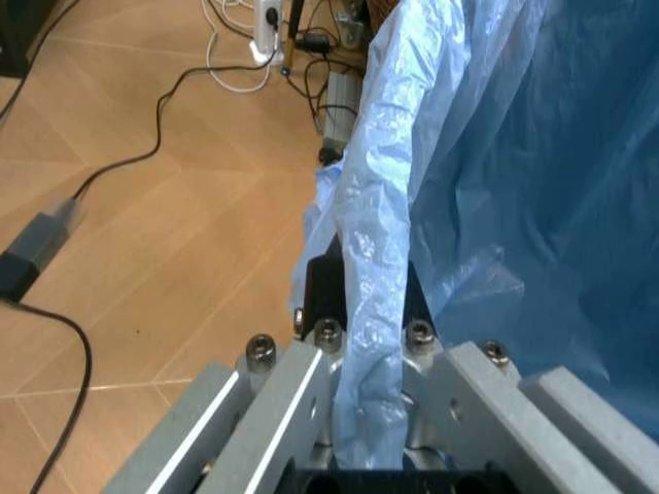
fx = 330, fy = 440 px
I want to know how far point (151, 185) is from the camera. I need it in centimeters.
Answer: 75.5
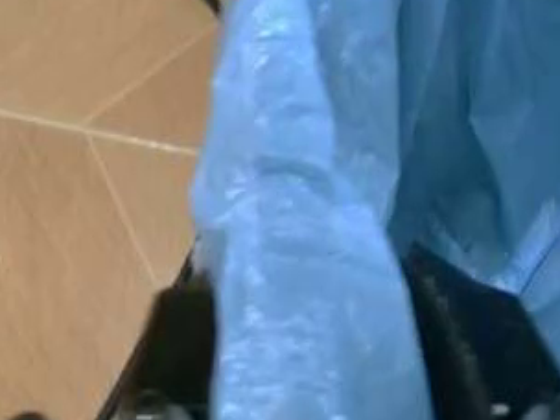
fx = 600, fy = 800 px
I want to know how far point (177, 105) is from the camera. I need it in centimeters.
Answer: 38.0
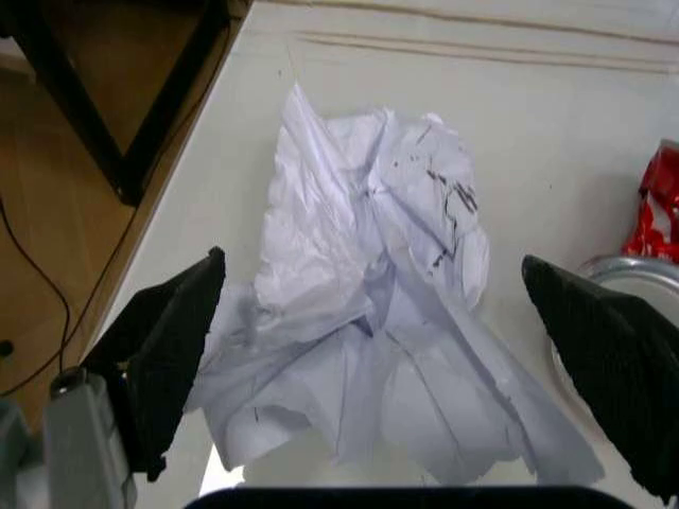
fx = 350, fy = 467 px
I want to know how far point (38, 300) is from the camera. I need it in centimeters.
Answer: 98.5
